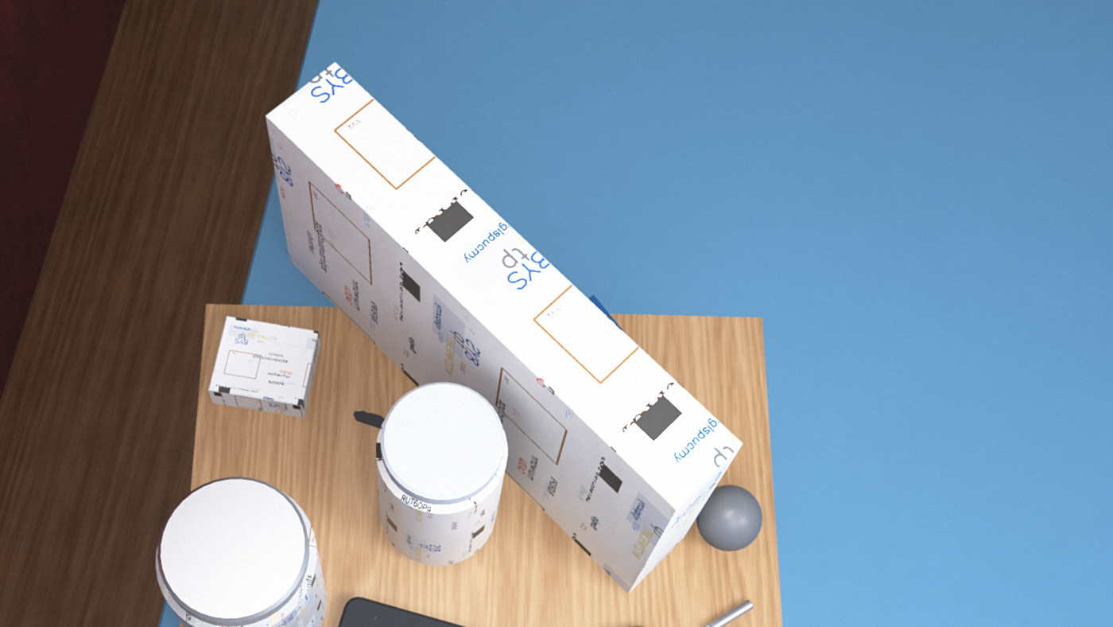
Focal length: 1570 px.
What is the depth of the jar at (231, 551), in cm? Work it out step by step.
Physical span: about 8.7 cm
Edges: (157, 551), (317, 551)
Span in the image = 317 - 157 = 160 px
Depth = focal length * physical span / span in the image = 1570 * 8.7 / 160 = 85.4 cm
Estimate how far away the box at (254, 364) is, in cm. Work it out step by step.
Physical span: about 6.4 cm
Edges: (216, 358), (313, 375)
Span in the image = sqrt((313 - 216)^2 + (375 - 358)^2) = 98 px
Depth = focal length * physical span / span in the image = 1570 * 6.4 / 98 = 102.5 cm
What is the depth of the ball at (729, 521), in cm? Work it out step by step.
Physical span: about 4.2 cm
Edges: (713, 547), (748, 492)
Span in the image = sqrt((748 - 713)^2 + (547 - 492)^2) = 65 px
Depth = focal length * physical span / span in the image = 1570 * 4.2 / 65 = 101.4 cm
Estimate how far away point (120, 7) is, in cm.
191.2
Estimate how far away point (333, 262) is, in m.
1.007
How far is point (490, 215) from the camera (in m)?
0.890
